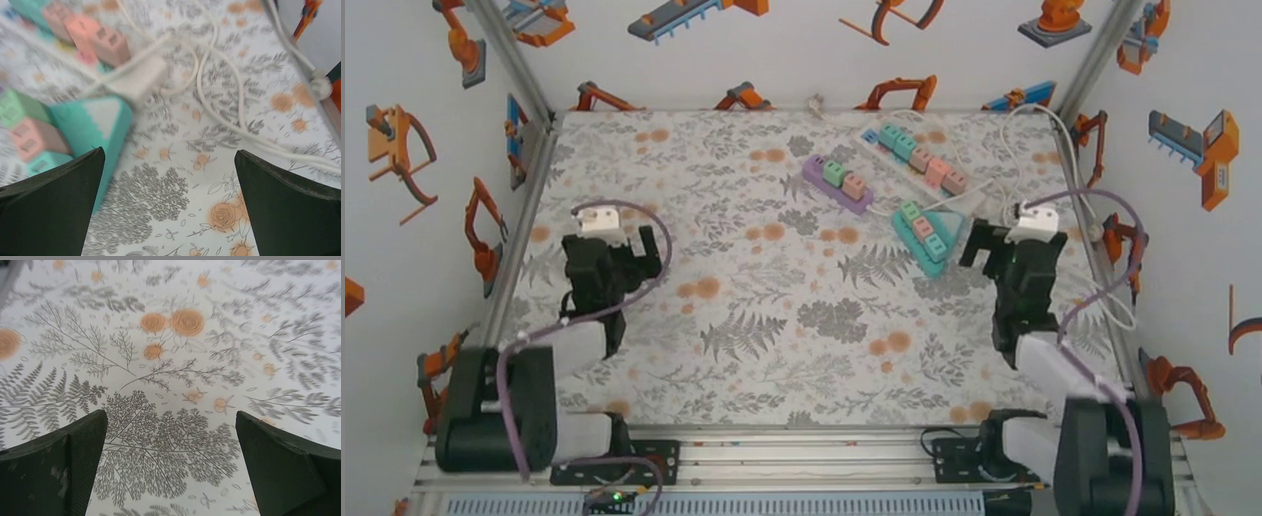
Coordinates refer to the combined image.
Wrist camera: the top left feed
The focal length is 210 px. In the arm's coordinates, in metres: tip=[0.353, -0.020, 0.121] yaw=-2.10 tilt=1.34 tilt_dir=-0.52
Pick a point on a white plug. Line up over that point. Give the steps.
White plug: pixel (139, 76)
Spot straight below the gripper: (174, 185)
Error right in the image ≈ -0.044 m
Error up in the image ≈ 0.132 m
Image right, in the arm's axes = (cos(yaw), sin(yaw)) = (cos(-2.10), sin(-2.10)) = (-0.505, -0.863)
Image up, in the arm's axes = (-sin(yaw), cos(yaw)) = (0.863, -0.505)
Move = error right × image right + error up × image up = -0.044 × (-0.505, -0.863) + 0.132 × (0.863, -0.505) = (0.136, -0.029) m
Target = tip + move = (0.353, -0.020) + (0.136, -0.029) = (0.489, -0.049) m
Length of the move = √(0.136² + (-0.029)²) = 0.139 m
Lined up to begin with (within 0.02 m)? 0.139 ≥ 0.02, so no
